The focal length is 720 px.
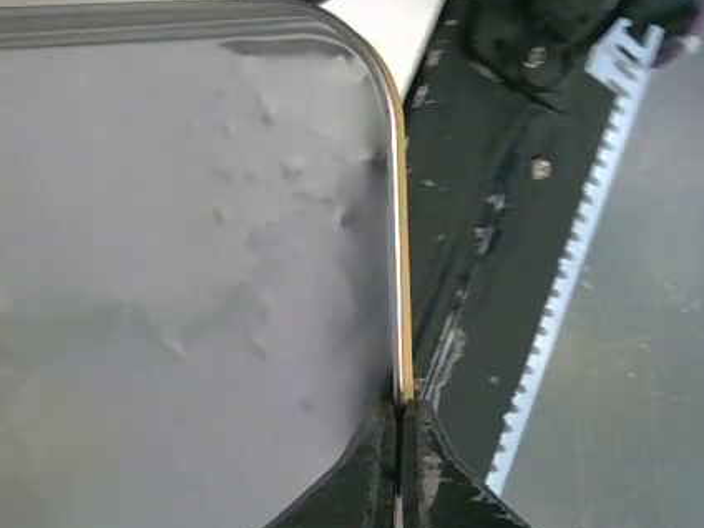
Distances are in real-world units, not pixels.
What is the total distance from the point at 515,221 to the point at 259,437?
238 mm

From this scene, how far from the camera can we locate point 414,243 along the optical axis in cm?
33.7

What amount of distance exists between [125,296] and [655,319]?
346mm

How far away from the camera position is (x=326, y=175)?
138 mm

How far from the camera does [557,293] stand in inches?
14.81

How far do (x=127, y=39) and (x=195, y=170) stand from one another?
0.026 m

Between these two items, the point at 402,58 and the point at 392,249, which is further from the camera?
the point at 402,58

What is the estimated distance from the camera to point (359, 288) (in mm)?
143

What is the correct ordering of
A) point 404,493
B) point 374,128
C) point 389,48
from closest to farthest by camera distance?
point 404,493
point 374,128
point 389,48

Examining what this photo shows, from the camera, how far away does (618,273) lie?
397 millimetres

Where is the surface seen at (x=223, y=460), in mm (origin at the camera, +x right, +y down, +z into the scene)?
(-28, 43, 157)

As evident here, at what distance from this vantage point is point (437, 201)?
0.341 metres

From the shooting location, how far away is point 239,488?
0.159 m

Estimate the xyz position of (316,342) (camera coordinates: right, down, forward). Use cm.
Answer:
(-0.7, 1.6, 14.7)

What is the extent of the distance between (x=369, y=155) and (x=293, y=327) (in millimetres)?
38

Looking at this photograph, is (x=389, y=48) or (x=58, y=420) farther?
(x=389, y=48)

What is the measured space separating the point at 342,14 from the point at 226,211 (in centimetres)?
20.1

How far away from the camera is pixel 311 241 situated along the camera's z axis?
0.466 feet

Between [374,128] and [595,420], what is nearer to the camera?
[374,128]

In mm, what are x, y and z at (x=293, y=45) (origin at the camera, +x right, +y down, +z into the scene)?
(-10, -39, 133)

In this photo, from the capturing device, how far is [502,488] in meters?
0.364

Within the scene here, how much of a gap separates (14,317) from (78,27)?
6.2 cm

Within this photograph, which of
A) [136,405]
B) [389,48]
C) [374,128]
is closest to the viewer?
[374,128]
